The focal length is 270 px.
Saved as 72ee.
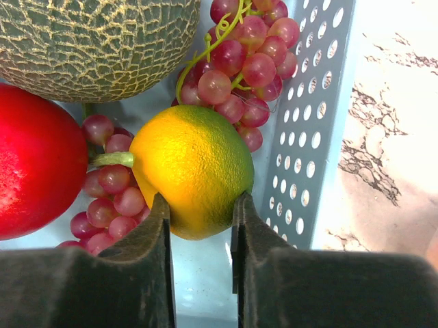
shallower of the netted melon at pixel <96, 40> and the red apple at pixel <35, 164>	The netted melon.
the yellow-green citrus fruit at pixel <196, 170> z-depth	12.3cm.
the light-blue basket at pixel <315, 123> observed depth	13.3cm.
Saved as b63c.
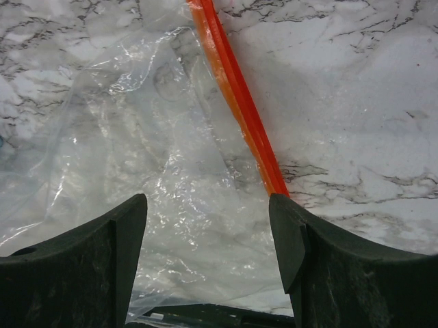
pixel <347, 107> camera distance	17.5cm.
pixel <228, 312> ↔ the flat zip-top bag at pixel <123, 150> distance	24.2cm.
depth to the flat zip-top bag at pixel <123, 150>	22.7cm.
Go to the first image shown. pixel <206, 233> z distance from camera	13.5cm.
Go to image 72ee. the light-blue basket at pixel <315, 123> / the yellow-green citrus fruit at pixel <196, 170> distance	6.3cm.
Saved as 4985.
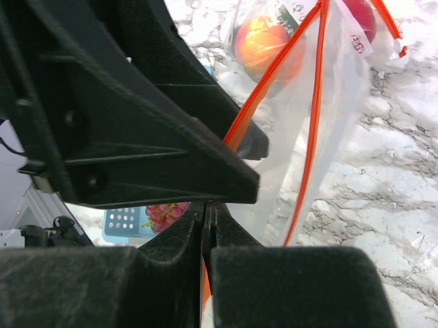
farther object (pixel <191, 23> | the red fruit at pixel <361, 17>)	Pixel <191, 23>.
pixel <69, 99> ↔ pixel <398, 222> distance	39.2cm.
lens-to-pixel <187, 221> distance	10.1cm.
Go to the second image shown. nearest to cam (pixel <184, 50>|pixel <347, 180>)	Pixel <184, 50>.
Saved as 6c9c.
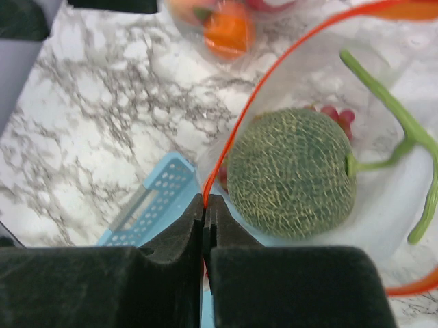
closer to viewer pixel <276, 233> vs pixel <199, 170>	Pixel <276, 233>.
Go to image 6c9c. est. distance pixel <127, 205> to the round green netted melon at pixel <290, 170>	24.0cm.
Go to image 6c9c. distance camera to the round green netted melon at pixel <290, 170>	20.9cm.
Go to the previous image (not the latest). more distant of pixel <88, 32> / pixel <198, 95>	Pixel <198, 95>.
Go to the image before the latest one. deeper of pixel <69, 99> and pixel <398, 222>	Pixel <398, 222>.
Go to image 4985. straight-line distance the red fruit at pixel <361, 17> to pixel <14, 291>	39.1cm.
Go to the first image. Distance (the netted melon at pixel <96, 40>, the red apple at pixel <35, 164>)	6.3cm.
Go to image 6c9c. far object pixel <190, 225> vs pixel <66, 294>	Pixel <190, 225>.
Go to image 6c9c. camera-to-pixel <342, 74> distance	35.8cm.
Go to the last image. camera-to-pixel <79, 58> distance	55.5cm.
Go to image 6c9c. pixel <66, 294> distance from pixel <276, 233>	19.7cm.
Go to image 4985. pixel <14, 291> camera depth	3.1cm.
